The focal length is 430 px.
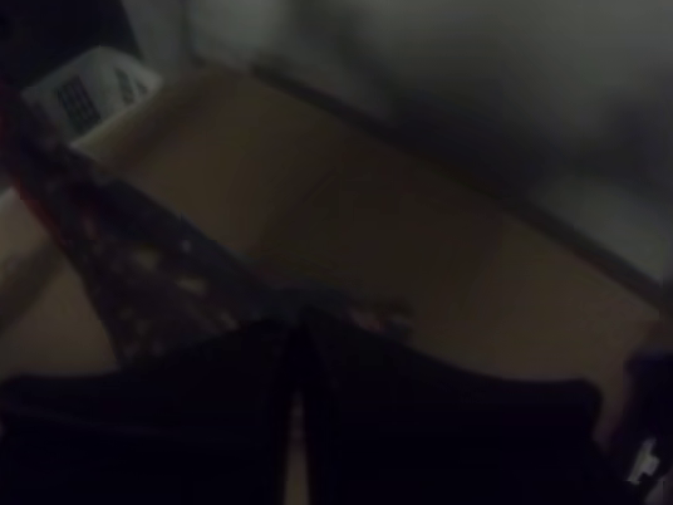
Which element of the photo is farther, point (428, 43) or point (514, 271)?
point (428, 43)

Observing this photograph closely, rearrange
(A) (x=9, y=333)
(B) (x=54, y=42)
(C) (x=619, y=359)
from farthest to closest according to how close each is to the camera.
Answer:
(B) (x=54, y=42), (A) (x=9, y=333), (C) (x=619, y=359)

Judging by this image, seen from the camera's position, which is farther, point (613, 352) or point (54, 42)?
point (54, 42)

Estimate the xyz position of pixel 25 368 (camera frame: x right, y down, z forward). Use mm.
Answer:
(-396, 164, 439)

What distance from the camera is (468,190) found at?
57.3 centimetres

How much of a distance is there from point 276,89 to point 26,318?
1.877 feet

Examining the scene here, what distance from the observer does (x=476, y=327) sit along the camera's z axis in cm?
45.9

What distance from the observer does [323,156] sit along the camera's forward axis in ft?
2.058

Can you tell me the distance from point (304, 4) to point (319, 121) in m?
0.234

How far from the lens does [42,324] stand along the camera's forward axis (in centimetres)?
47.8

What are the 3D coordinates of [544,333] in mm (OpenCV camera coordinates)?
(236, 96, 446)

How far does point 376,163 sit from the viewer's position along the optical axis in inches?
24.08

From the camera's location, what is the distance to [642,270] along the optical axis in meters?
0.563

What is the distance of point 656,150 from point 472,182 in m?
0.269

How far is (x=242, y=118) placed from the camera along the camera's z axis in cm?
69.4

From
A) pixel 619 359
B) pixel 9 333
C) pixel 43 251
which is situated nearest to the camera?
pixel 619 359

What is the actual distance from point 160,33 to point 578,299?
4.291 feet

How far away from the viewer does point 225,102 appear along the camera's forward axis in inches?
28.70

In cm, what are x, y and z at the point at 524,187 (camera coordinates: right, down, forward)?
(30.6, -9.8, 64.8)

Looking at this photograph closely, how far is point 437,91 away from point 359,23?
0.172 meters

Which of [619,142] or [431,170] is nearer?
[619,142]

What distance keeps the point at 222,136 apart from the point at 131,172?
16.4 centimetres

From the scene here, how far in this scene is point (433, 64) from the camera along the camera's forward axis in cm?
60.5
